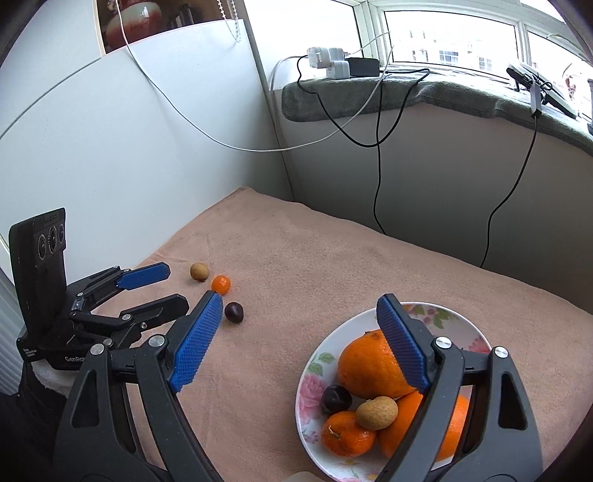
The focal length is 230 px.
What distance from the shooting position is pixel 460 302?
20.1 cm

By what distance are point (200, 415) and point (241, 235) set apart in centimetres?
28.1

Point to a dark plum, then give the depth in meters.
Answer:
[234,312], 0.250 meters

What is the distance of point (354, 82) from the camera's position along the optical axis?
32.2 cm

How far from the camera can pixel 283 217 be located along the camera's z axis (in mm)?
383

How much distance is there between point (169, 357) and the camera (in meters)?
0.063

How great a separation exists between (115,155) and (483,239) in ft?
2.144

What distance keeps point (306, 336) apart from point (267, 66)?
0.537 meters

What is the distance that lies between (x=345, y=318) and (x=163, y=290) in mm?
281

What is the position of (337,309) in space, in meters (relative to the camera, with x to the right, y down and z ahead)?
(0.044, 0.082, 0.241)

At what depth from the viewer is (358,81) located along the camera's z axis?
1.040 ft

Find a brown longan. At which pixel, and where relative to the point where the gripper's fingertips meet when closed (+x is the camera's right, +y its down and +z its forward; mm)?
(199,271), offset (-145, 19, 181)

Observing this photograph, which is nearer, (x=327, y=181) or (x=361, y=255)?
(x=361, y=255)

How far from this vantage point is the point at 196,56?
303mm

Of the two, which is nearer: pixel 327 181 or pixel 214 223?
pixel 214 223

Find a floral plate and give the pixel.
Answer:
(460,326)

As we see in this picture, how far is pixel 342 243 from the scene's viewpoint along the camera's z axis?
1.019 ft

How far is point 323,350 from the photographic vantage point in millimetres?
182

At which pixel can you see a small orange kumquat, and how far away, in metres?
(220, 284), 0.284 metres

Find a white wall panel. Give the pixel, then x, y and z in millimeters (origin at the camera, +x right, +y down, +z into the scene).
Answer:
(111, 147), at (-306, -142, 261)

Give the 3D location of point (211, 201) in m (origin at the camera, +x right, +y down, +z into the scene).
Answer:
(-0.182, -0.070, 0.459)
